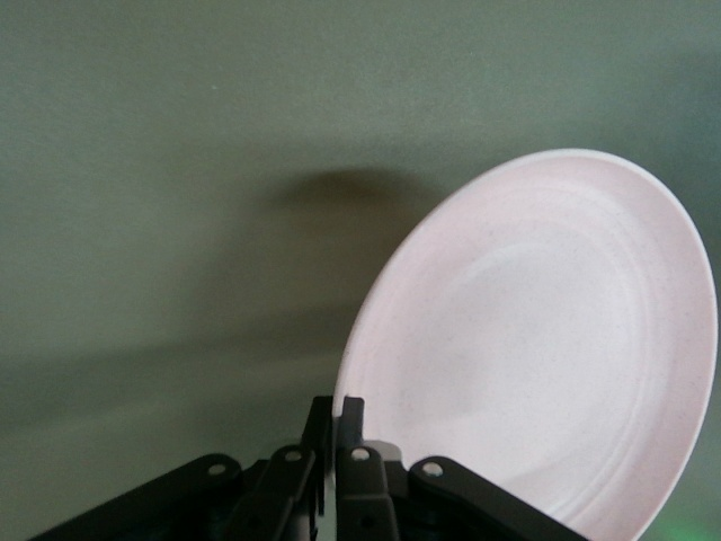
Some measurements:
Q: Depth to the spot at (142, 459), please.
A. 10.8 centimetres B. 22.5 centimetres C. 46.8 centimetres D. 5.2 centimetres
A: B.
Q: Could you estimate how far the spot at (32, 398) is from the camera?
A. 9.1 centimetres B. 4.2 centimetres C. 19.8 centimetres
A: C.
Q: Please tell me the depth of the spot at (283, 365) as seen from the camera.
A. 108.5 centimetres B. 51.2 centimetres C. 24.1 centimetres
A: C.
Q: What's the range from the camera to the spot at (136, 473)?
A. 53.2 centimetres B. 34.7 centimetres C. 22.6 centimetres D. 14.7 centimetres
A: C.
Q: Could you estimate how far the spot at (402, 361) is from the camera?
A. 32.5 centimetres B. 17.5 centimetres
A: B.
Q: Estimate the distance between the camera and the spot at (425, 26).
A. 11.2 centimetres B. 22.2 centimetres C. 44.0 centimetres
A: B.
